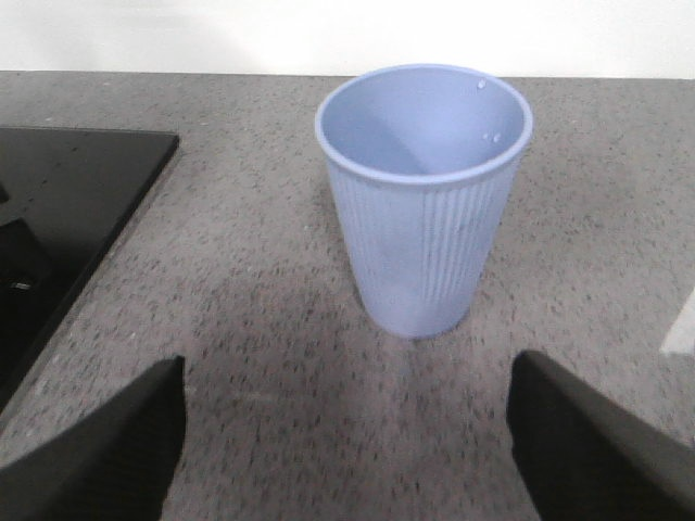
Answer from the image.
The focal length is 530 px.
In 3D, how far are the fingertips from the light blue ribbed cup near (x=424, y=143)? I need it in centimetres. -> ~16.5 cm.
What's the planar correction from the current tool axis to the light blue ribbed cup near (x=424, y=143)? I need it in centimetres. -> Right by 3.7 cm, up by 2.8 cm.
